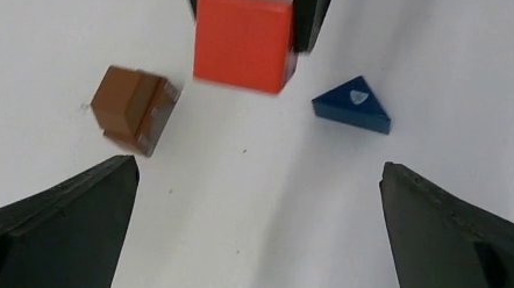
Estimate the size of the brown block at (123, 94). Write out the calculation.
Actual size ≈ 4.9 cm
Opposite edges: (107, 132), (134, 71)
Size in pixels = √((134 - 107)² + (132 - 71)²) = 67 px
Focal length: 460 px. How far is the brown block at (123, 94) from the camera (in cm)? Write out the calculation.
Depth = focal length · actual size / size in pixels = 460 · 4.9 / 67 = 33.6 cm
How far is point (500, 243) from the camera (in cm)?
8.1
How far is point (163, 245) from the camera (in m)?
0.330
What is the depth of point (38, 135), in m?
0.386
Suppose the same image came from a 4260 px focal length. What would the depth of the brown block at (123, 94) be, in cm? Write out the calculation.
Depth = focal length · actual size / size in pixels = 4260 · 4.9 / 67 = 311.6 cm
